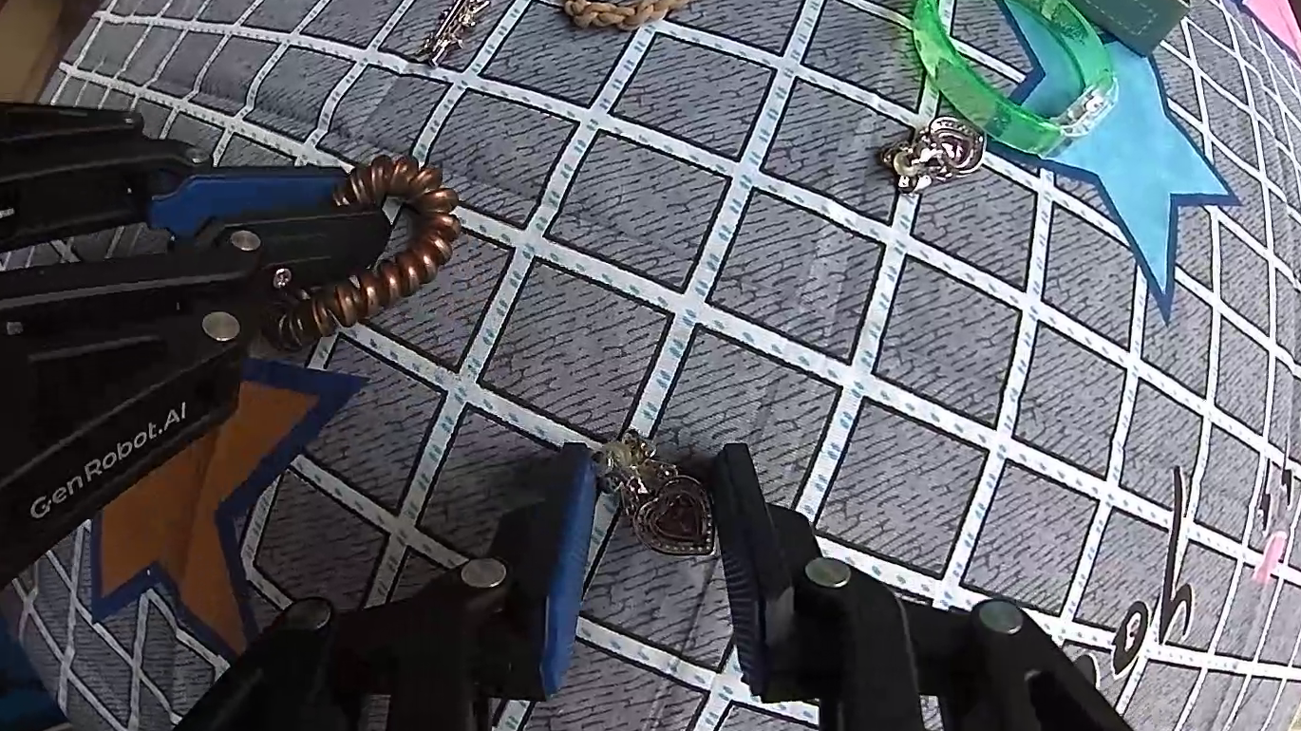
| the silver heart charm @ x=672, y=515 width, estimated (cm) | 1.7 |
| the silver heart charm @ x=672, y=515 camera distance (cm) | 12.4 |
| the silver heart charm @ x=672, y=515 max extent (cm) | 3.3 |
